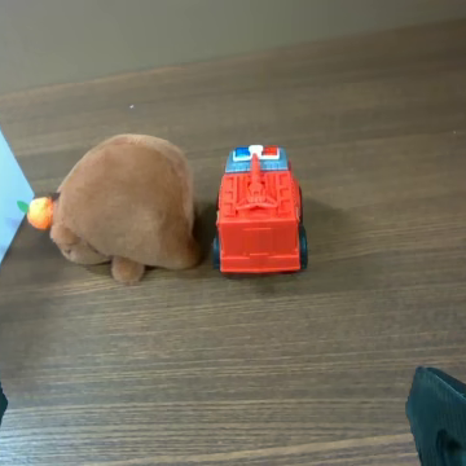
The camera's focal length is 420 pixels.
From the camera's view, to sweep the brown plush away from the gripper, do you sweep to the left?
yes
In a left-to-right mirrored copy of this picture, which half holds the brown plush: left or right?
right
